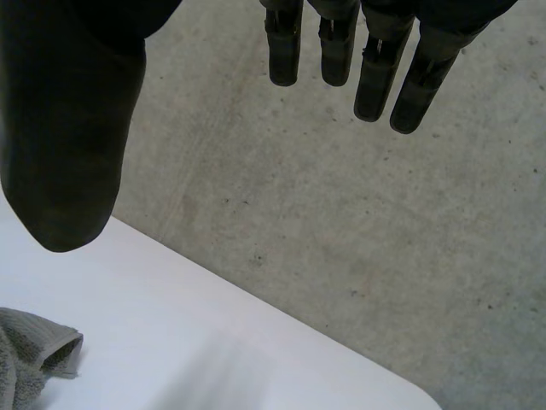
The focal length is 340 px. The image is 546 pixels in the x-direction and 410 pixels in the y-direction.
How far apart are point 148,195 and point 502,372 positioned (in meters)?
0.793

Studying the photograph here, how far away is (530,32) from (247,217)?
1.977ft

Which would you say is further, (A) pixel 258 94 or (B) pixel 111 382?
(A) pixel 258 94

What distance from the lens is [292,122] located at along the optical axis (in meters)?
0.658

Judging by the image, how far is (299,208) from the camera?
0.674 metres

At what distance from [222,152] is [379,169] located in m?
0.312

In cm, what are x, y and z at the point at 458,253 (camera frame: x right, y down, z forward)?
(35.7, 9.7, 63.2)

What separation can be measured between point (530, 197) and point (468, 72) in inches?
9.92

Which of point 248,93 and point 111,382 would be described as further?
point 248,93

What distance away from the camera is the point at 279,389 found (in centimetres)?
46.6

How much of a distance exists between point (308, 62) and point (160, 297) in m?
0.500

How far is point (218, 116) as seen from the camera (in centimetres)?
68.1

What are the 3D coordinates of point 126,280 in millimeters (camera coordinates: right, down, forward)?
(-235, 129, 550)

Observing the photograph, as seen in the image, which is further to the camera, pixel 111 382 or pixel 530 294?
pixel 530 294

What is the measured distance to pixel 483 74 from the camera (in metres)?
0.593

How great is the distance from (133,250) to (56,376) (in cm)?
32.9

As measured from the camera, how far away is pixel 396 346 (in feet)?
2.200

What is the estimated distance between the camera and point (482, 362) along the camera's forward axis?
64.5 cm

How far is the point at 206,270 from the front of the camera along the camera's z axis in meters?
0.713

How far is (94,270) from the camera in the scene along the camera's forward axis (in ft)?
1.765

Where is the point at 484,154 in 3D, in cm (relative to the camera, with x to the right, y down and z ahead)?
(38.9, -8.7, 60.6)
